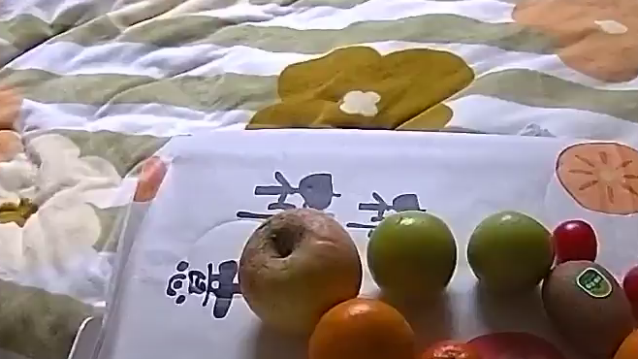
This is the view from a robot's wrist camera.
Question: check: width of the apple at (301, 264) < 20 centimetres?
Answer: yes

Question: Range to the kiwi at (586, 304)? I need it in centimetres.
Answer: 41.0 centimetres

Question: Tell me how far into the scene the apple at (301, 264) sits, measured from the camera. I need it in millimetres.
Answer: 406 millimetres

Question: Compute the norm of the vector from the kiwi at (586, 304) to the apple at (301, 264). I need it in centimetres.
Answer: 16.7 centimetres

